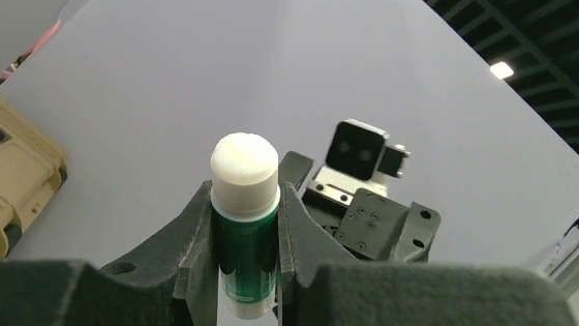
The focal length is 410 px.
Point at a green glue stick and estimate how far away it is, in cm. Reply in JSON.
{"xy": [243, 159], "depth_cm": 10.5}
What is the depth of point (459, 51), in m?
0.791
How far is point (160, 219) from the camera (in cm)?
82.2
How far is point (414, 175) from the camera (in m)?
0.792
